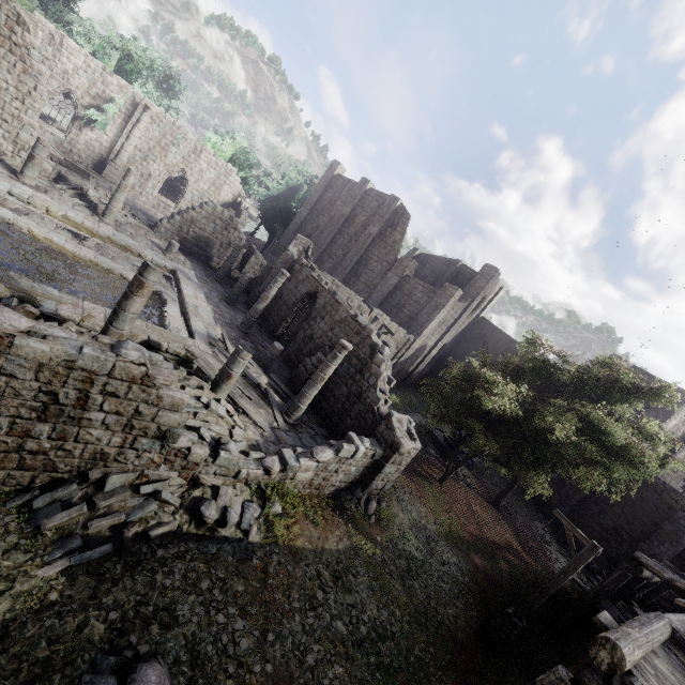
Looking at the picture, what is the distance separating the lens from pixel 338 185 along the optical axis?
36.6 metres

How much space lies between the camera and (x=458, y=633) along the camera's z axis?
10875mm

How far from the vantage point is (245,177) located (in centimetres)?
3306

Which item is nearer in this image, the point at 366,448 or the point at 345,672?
the point at 345,672

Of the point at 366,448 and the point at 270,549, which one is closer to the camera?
the point at 270,549

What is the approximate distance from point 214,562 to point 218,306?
1400 centimetres

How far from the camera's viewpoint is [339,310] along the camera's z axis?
17859mm

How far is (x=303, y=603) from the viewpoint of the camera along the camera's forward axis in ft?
27.9

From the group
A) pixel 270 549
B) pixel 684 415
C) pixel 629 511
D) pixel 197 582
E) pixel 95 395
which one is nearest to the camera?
pixel 95 395

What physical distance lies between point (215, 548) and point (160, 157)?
31.3 meters

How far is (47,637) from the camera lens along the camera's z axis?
212 inches

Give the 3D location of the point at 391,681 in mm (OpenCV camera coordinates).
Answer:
(1163, 8090, 8180)

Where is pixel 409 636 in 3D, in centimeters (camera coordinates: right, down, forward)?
(188, 825, 962)

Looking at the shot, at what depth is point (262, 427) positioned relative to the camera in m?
12.2

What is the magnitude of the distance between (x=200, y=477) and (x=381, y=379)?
26.7 ft

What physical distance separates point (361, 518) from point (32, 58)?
25.7 metres

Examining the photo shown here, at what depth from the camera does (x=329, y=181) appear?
37000mm

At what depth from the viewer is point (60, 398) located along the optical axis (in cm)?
621

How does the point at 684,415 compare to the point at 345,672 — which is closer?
the point at 345,672

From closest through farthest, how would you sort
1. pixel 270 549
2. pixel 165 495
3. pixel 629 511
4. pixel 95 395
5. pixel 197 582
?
1. pixel 95 395
2. pixel 197 582
3. pixel 165 495
4. pixel 270 549
5. pixel 629 511

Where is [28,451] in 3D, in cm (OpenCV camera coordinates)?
(-590, 204, 643)

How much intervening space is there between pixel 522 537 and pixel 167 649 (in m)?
20.9

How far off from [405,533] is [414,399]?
61.4 ft
